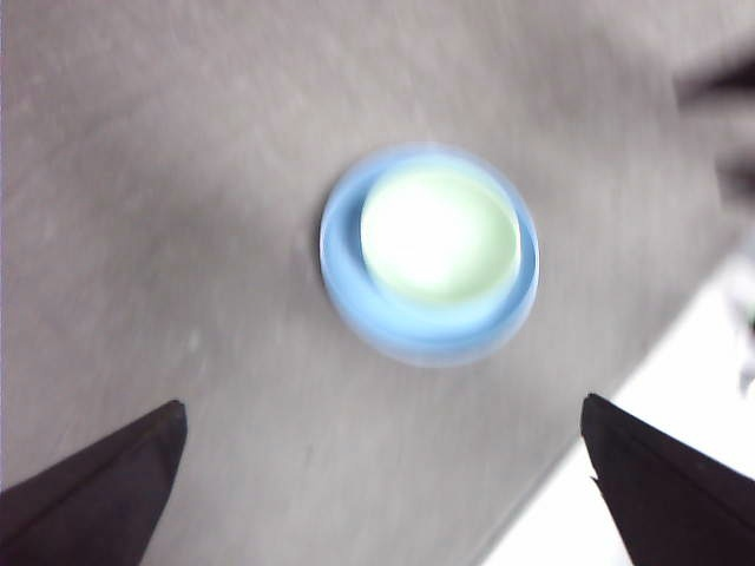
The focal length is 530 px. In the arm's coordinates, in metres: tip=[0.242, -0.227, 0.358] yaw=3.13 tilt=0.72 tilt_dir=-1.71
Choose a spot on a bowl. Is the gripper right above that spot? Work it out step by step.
Bowl: at (439, 234)
Going straight down, the gripper lands at: (341, 463)
Error right in the picture ≈ 0.087 m
Error up in the picture ≈ 0.205 m
Picture right, in the arm's axes = (cos(yaw), sin(yaw)) = (cos(3.13), sin(3.13)) = (-1.000, 0.012)
Picture up, in the arm's axes = (-sin(yaw), cos(yaw)) = (-0.012, -1.000)
Move = error right · picture right + error up · picture up = 0.087 · (-1.000, 0.012) + 0.205 · (-0.012, -1.000) = (-0.089, -0.204) m
Target = tip + move = (0.242, -0.227) + (-0.089, -0.204) = (0.153, -0.431) m
Distance to move = √((-0.089)² + (-0.204)²) = 0.223 m
Lined up (within 0.02 m)? 0.223 ≥ 0.02, so no
